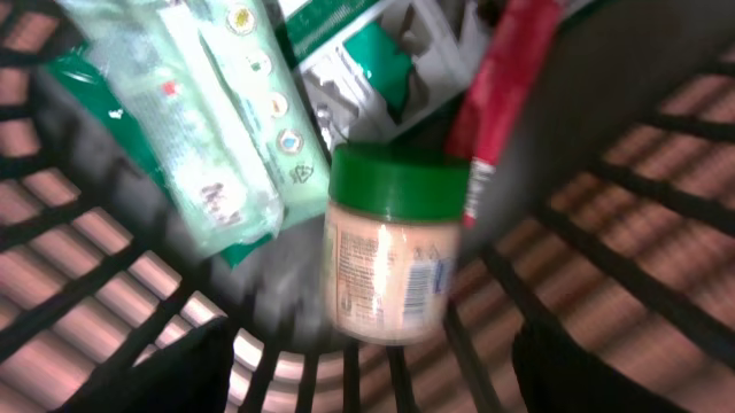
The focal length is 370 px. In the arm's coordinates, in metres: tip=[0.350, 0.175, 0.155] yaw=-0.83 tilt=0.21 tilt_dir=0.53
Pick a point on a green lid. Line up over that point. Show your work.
Green lid: at (402, 184)
Going straight down, the gripper lands at: (361, 247)
Error right in the picture ≈ 0.016 m
Error up in the picture ≈ 0.028 m
Picture right, in the arm's axes = (cos(yaw), sin(yaw)) = (cos(-0.83), sin(-0.83)) = (0.675, -0.738)
Picture up, in the arm's axes = (-sin(yaw), cos(yaw)) = (0.738, 0.675)
Move = error right × picture right + error up × picture up = 0.016 × (0.675, -0.738) + 0.028 × (0.738, 0.675) = (0.031, 0.007) m
New position = tip + move = (0.350, 0.175) + (0.031, 0.007) = (0.381, 0.182) m
Distance to move = √(0.031² + 0.007²) = 0.032 m
Lined up before the move (within 0.02 m)? 0.032 ≥ 0.02, so no
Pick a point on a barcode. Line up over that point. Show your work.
Barcode: at (422, 269)
Going straight down, the gripper lands at: (361, 247)
Error right in the picture ≈ 0.026 m
Error up in the picture ≈ -0.010 m
Picture right, in the arm's axes = (cos(yaw), sin(yaw)) = (cos(-0.83), sin(-0.83)) = (0.675, -0.738)
Picture up, in the arm's axes = (-sin(yaw), cos(yaw)) = (0.738, 0.675)
Move = error right × picture right + error up × picture up = 0.026 × (0.675, -0.738) + (-0.010) × (0.738, 0.675) = (0.010, -0.026) m
New position = tip + move = (0.350, 0.175) + (0.010, -0.026) = (0.360, 0.149) m
Distance to move = √(0.010² + (-0.026)²) = 0.028 m
Lined up before the move (within 0.02 m)? 0.028 ≥ 0.02, so no
